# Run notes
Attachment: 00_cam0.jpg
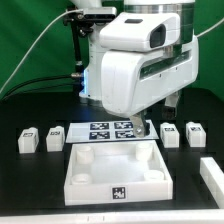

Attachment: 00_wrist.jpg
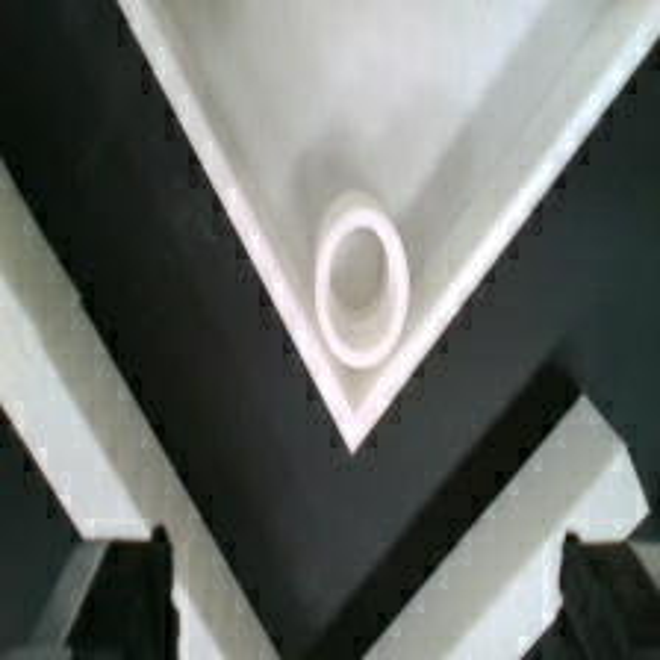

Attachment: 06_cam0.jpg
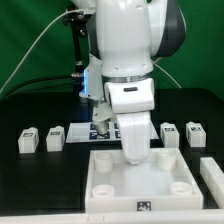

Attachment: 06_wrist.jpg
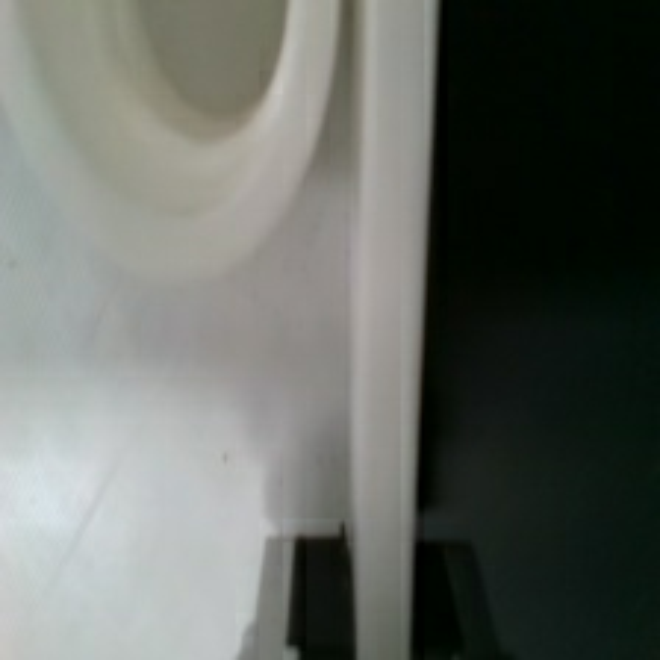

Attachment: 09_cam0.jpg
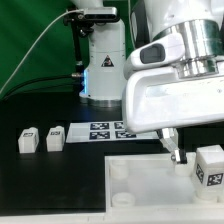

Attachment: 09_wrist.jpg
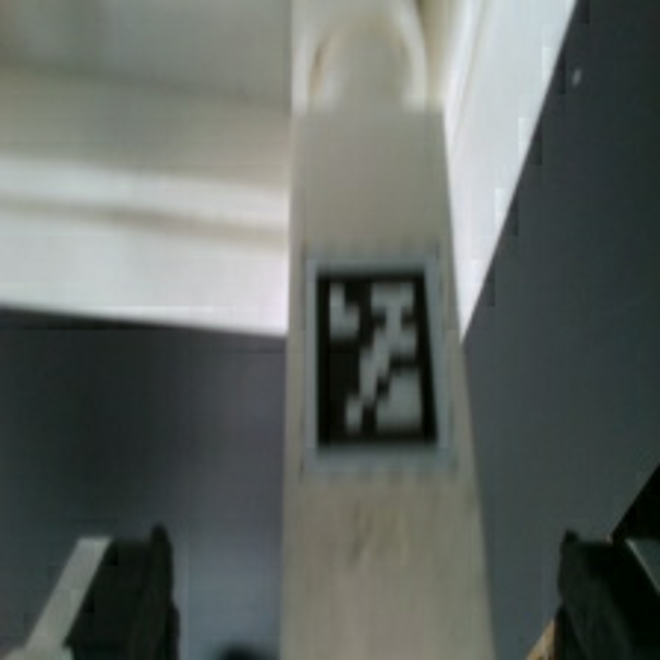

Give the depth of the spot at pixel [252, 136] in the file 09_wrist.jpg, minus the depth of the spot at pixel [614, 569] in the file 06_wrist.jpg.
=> 2.4 centimetres
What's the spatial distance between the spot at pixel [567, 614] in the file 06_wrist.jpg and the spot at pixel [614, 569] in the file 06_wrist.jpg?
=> 1.2 centimetres
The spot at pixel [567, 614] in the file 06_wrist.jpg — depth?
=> 11.2 centimetres
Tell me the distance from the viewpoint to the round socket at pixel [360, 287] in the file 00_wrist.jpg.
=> 18.8 centimetres
